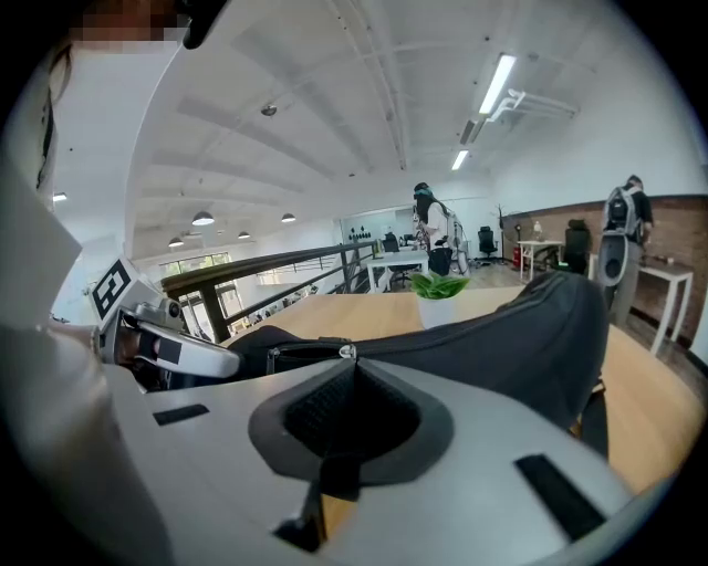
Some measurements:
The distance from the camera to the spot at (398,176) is 5.269 m.
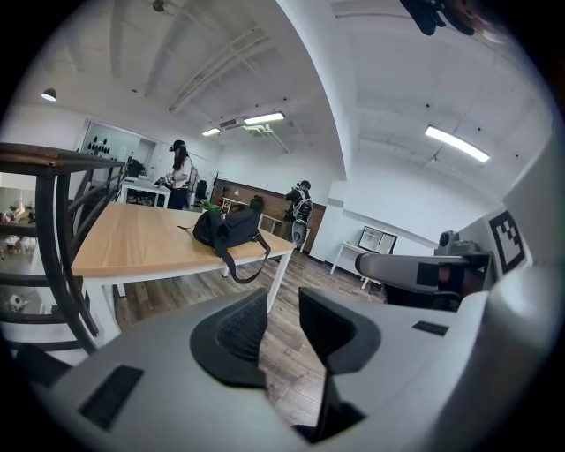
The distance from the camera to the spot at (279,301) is 1.414 m.
